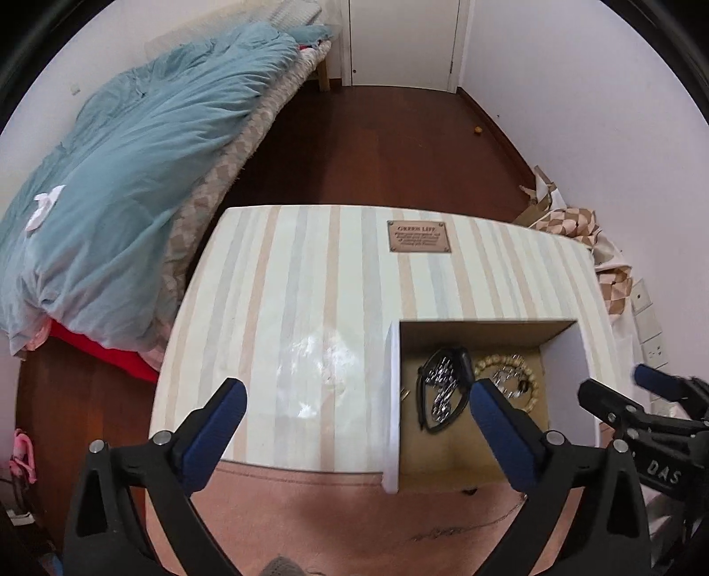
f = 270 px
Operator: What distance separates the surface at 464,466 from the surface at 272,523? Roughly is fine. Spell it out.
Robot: seven inches
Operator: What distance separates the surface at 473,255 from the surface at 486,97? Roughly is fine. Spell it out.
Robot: sixty-eight inches
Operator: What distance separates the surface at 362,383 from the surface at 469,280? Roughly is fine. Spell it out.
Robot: six inches
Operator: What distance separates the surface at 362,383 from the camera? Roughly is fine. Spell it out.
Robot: nine inches
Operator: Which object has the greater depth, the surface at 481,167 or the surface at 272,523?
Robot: the surface at 481,167
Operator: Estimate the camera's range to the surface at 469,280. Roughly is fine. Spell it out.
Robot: eleven inches
